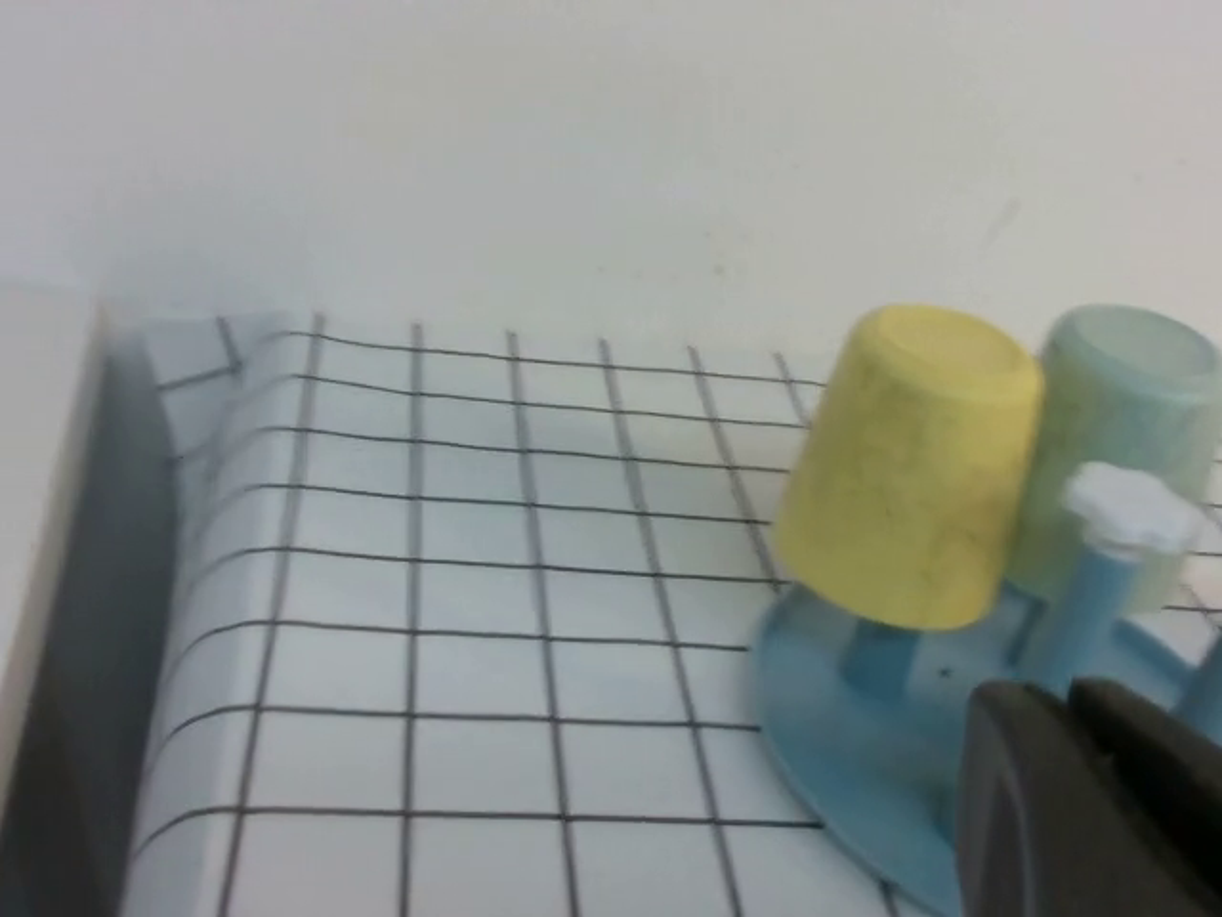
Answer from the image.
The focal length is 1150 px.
Prompt: Would you say the yellow cup near (905, 482) is wider than 3 centimeters? Yes or no?
Response: Yes

Prompt: Let me know the length of the yellow cup near (905, 482).
Response: 10 centimeters

